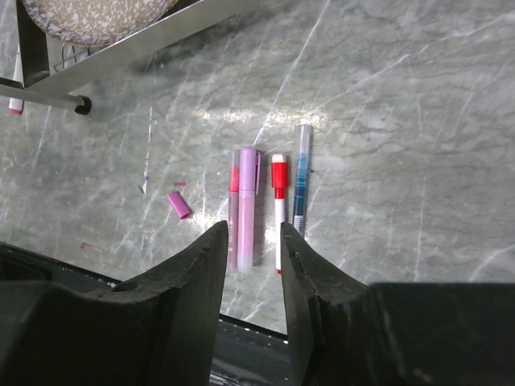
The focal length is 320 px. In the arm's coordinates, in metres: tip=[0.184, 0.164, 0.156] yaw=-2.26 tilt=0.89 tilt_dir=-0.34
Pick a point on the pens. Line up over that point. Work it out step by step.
Pens: at (278, 209)
Going straight down, the gripper lands at: (323, 203)
Offset right in the picture ~ -0.040 m
Offset up in the picture ~ -0.007 m
Picture right, in the arm's axes = (cos(yaw), sin(yaw)) = (cos(-2.26), sin(-2.26)) = (-0.636, -0.772)
Picture up, in the arm's axes = (-sin(yaw), cos(yaw)) = (0.772, -0.636)
Move = offset right * picture right + offset up * picture up = -0.040 * (-0.636, -0.772) + (-0.007) * (0.772, -0.636) = (0.020, 0.035) m
Goal = tip + move = (0.184, 0.164) + (0.020, 0.035) = (0.204, 0.199) m
Distance to move = sqrt(0.020**2 + 0.035**2) = 0.040 m
Lined up before the move (within 0.02 m)? 0.040 >= 0.02, so no
